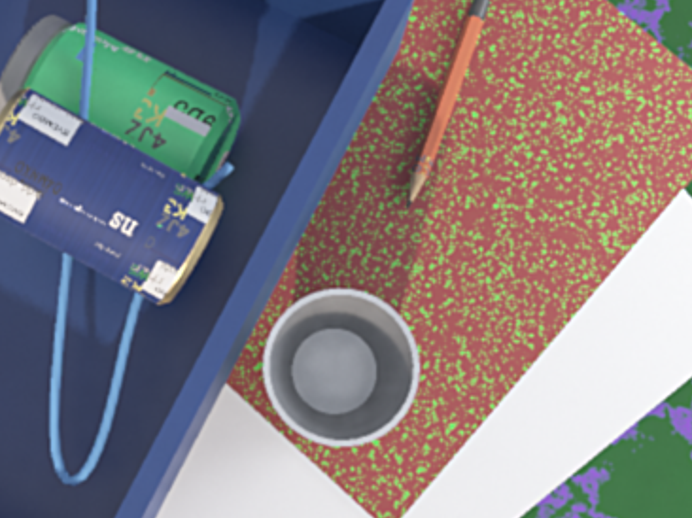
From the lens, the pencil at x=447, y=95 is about 783 millimetres away.
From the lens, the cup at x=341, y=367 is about 768 millimetres away.
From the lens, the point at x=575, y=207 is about 789 millimetres away.
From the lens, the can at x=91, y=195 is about 620 millimetres away.
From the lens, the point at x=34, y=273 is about 767 millimetres away.
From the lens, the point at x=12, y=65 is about 700 millimetres away.
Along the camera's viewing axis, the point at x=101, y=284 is 768 millimetres out.
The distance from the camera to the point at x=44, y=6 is 785 millimetres.
